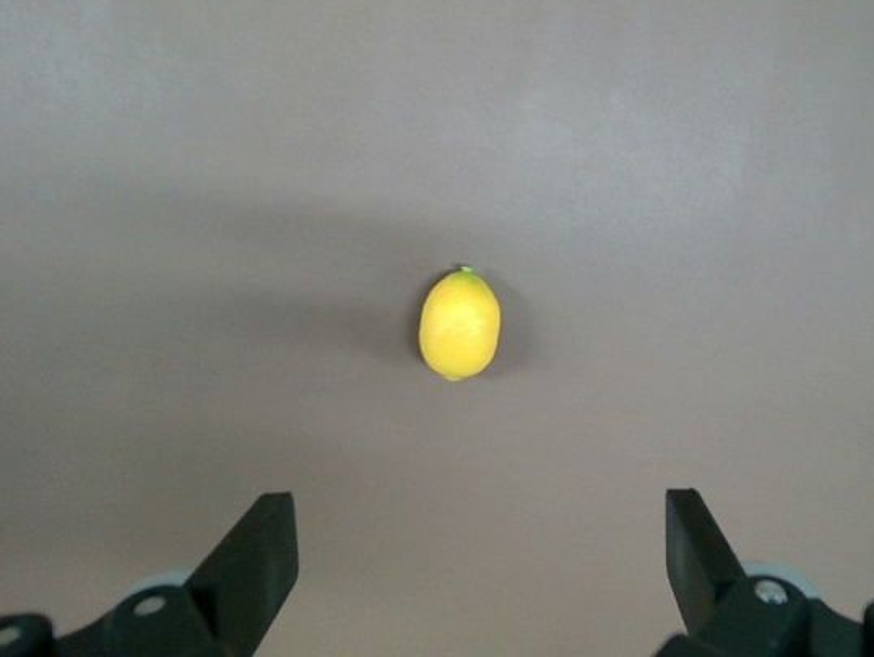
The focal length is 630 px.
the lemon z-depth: 0.49m
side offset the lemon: left: 0.04m
